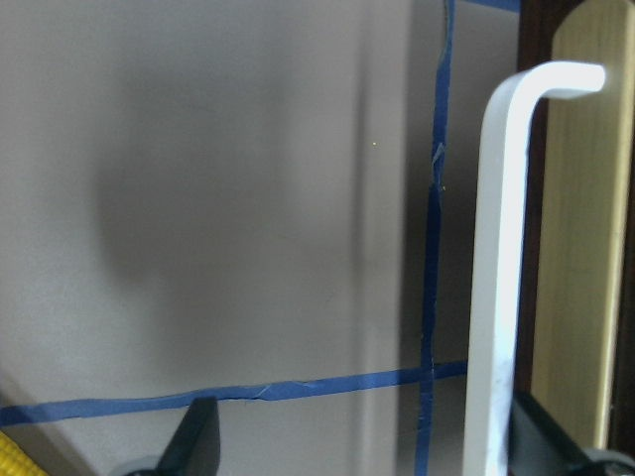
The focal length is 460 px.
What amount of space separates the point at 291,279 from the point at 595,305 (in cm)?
15.9

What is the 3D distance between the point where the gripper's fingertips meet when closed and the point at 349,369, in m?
0.128

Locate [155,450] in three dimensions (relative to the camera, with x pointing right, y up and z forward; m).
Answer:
(-0.090, -0.115, 0.251)

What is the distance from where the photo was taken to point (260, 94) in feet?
0.830

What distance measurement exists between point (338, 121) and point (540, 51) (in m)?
0.119

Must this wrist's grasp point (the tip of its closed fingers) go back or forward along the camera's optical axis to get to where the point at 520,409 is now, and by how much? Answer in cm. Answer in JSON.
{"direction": "back", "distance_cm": 2.8}

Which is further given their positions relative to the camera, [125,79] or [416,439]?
[416,439]

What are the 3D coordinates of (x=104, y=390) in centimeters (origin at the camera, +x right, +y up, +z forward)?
(-11.2, -7.9, 24.0)

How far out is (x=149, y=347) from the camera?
24.5 cm

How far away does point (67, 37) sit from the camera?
220 millimetres

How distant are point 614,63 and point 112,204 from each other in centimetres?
22.0

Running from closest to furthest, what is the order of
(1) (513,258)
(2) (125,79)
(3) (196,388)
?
1. (1) (513,258)
2. (2) (125,79)
3. (3) (196,388)

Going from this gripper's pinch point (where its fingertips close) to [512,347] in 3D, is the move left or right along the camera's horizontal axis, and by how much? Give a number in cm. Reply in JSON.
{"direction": "right", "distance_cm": 4.4}

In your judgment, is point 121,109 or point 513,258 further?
point 121,109

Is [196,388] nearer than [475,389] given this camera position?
No

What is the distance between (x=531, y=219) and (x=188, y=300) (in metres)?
0.175

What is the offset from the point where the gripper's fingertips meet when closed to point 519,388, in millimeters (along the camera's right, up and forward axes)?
(63, 1, 14)

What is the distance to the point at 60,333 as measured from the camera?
23.0 cm

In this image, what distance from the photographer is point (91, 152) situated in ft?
0.747

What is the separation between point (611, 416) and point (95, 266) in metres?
0.231

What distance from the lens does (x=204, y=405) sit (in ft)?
0.452

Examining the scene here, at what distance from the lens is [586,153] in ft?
0.499

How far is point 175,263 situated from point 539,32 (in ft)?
0.652

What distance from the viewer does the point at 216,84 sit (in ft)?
0.803

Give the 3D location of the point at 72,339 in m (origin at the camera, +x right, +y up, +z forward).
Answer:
(-0.125, -0.051, 0.233)

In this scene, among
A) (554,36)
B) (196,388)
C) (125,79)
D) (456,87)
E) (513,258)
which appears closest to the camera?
(513,258)

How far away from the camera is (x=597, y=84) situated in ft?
0.478
